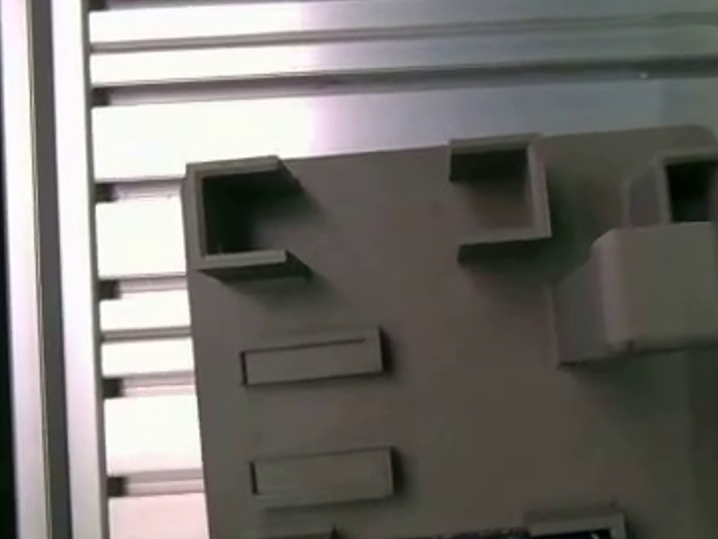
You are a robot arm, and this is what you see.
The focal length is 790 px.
Roughly how far is the point at column 457, row 476 from the point at column 395, row 502 in the actual scene?
(A) 5.5 centimeters (B) 1.3 centimeters (C) 2.6 centimeters (D) 11.6 centimeters
C
How far does the camera sit from the point at column 172, row 194?
(A) 13.8 centimeters (B) 8.8 centimeters (C) 21.6 centimeters (D) 33.9 centimeters
D
distance from camera to the point at column 140, row 216?
(A) 9.4 centimeters (B) 14.4 centimeters (C) 33.9 centimeters (D) 22.1 centimeters
C
Tell me how far it is between the point at column 375, row 266 and the point at column 172, row 194.
(A) 4.5 centimeters (B) 9.0 centimeters (C) 2.3 centimeters (D) 1.1 centimeters
B
In three-dimensional space, how far apart are the point at column 226, row 214 and the point at column 84, row 0?
(A) 23.4 centimeters (B) 46.2 centimeters (C) 6.0 centimeters (D) 11.9 centimeters
D
